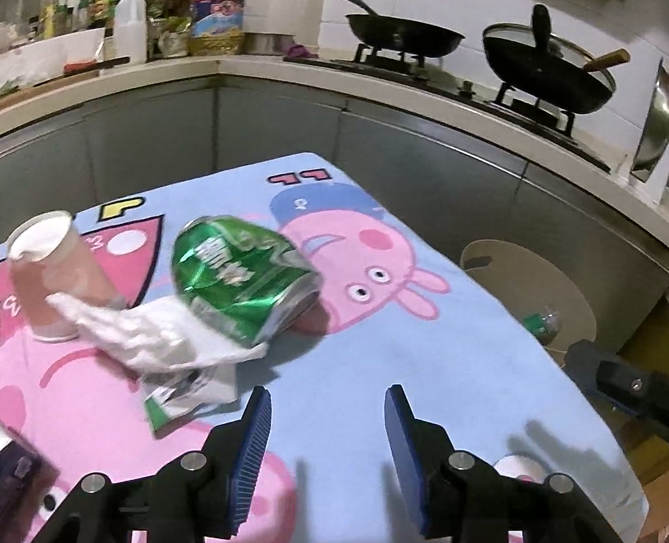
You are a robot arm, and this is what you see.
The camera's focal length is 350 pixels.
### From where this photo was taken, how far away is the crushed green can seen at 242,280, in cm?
21.2 centimeters.

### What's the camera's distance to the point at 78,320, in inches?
5.9 inches.

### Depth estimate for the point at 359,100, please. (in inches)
25.2 inches.

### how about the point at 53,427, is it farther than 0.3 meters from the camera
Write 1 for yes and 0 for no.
0

